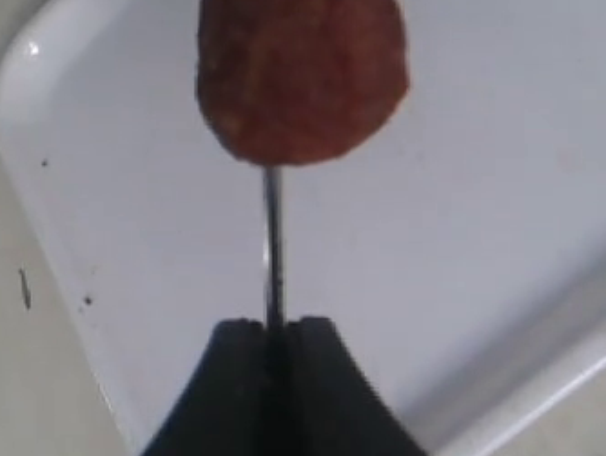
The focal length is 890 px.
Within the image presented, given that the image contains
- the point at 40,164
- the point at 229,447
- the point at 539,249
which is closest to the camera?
the point at 229,447

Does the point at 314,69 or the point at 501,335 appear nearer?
the point at 314,69

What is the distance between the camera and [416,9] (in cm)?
23.8

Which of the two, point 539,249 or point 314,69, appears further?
point 539,249

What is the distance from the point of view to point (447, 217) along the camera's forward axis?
0.734 feet

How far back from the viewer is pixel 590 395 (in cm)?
20.3

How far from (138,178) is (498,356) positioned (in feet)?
0.395

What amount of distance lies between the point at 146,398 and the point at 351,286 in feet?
0.224

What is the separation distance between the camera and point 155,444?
0.089 meters

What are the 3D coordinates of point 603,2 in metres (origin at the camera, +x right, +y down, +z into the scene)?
(0.072, -0.054, 0.215)

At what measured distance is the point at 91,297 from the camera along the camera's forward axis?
10.58 inches

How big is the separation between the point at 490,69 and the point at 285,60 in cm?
14.0

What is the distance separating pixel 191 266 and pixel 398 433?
0.172 m

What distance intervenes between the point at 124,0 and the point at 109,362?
0.117m

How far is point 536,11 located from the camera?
22.2cm

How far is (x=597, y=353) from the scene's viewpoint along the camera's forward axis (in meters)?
0.195

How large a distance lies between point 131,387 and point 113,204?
56 millimetres

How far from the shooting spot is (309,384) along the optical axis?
0.325ft

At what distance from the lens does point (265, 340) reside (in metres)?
0.111

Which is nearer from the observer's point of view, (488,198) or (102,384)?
(488,198)

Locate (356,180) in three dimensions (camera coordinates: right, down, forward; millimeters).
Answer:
(14, -12, 237)

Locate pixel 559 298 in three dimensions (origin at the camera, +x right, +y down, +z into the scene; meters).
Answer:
(0.058, 0.016, 0.208)

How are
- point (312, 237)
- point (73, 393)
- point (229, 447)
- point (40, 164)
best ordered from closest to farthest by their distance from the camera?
point (229, 447) → point (312, 237) → point (73, 393) → point (40, 164)
